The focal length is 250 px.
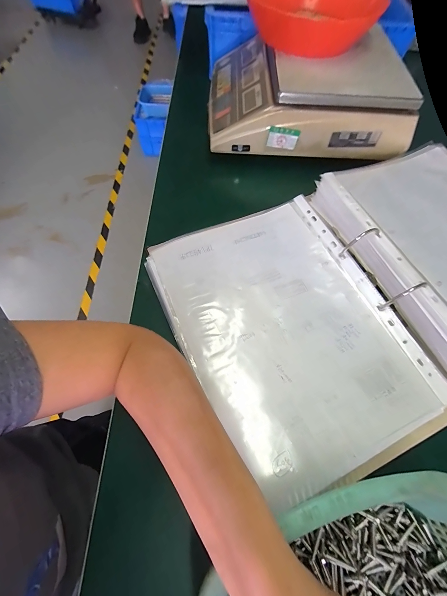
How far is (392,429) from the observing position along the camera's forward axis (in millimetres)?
247

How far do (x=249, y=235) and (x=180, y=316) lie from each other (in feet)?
0.48

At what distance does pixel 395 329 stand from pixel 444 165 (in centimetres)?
29.1

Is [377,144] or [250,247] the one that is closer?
[250,247]

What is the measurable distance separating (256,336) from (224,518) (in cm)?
16.8

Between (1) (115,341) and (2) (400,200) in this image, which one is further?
(2) (400,200)

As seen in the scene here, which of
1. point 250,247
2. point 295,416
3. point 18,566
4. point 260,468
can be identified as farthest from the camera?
point 250,247

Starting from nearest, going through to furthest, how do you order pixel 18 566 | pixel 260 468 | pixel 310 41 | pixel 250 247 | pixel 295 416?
1. pixel 18 566
2. pixel 260 468
3. pixel 295 416
4. pixel 250 247
5. pixel 310 41

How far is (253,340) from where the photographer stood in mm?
286

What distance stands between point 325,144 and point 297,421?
0.41 metres

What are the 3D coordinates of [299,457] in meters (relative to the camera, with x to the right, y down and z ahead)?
(0.070, 0.147, 0.234)

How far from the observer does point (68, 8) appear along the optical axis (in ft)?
5.75

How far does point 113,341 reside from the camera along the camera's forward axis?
22.7 centimetres

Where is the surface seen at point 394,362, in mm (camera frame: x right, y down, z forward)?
(185, 70, 276)

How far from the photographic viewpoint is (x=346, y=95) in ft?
1.16

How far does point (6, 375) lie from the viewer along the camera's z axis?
151 mm

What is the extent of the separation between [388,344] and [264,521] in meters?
0.23

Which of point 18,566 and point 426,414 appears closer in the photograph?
point 18,566

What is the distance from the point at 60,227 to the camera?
123.6cm

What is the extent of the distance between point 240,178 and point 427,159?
29.0cm

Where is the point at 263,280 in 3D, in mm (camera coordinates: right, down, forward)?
(51, -22, 323)

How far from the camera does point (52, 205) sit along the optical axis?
1217 millimetres

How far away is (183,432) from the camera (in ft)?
0.59
